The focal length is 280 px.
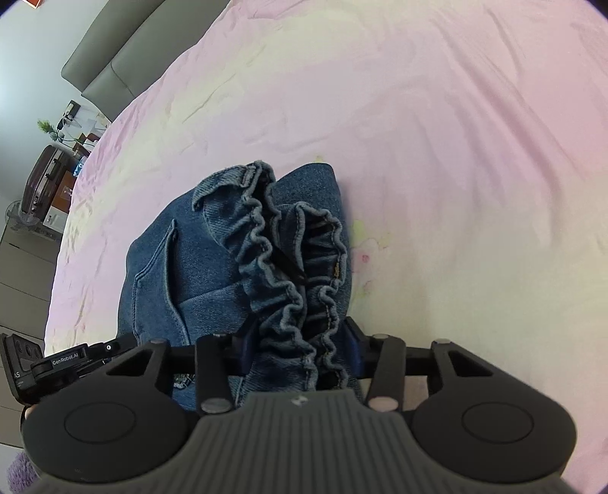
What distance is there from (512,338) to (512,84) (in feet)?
0.677

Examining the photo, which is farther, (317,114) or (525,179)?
(317,114)

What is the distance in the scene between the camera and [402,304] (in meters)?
0.171

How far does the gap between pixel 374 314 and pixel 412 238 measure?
0.192 ft

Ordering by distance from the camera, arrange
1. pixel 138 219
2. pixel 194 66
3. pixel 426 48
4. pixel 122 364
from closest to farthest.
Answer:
pixel 122 364, pixel 426 48, pixel 138 219, pixel 194 66

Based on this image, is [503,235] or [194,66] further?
[194,66]

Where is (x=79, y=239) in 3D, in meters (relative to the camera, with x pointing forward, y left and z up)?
(0.673, 0.685, 0.037)

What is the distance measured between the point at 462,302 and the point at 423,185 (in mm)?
88

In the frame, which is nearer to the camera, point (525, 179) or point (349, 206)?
point (525, 179)

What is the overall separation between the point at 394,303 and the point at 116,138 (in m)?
0.904

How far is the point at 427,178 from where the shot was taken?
189mm

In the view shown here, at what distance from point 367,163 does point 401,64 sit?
0.414ft

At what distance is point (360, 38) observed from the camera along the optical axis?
0.263 m

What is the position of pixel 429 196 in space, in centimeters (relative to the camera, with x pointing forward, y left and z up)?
(18.4, -9.2, 3.9)

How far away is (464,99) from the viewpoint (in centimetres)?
18.5

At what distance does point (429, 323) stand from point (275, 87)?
32.5cm

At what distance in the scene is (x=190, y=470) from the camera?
0.114 feet

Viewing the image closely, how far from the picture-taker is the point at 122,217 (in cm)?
47.6

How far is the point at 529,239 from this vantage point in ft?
0.444

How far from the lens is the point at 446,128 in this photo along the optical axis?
18.9cm

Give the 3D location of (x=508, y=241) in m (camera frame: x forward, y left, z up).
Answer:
(0.144, -0.132, 0.006)

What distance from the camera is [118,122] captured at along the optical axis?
0.712 metres

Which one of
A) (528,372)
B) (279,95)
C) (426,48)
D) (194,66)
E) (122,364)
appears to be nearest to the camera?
(122,364)
